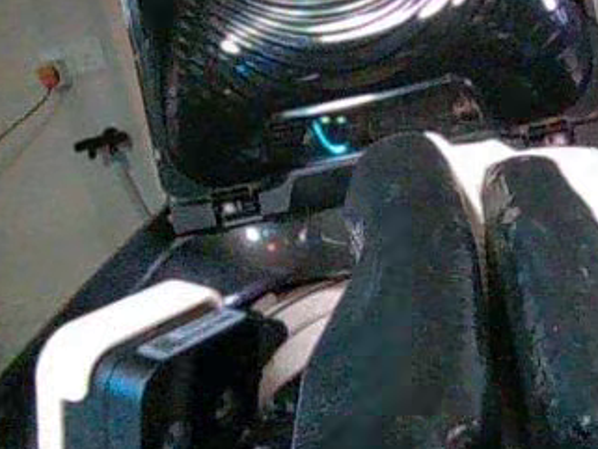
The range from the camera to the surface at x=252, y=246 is 82.6 cm.
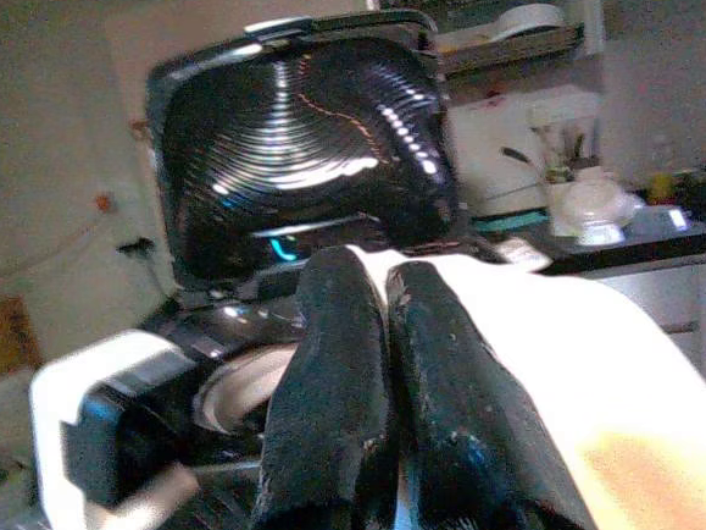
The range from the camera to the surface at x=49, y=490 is 14.9 cm.
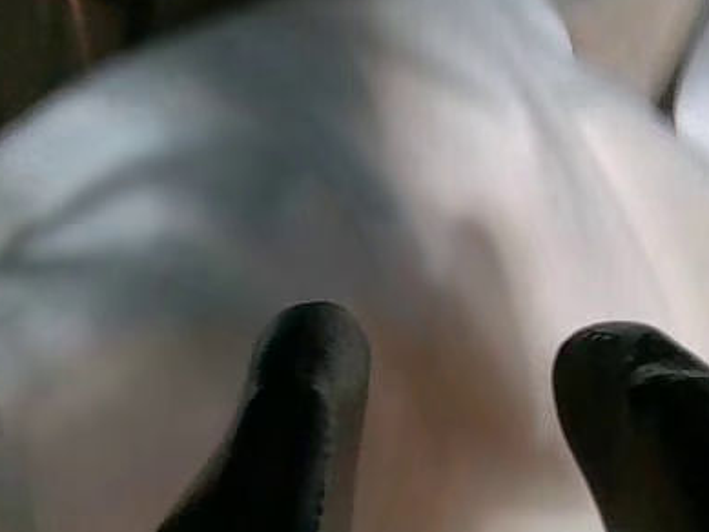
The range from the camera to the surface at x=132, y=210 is 16.8 cm.
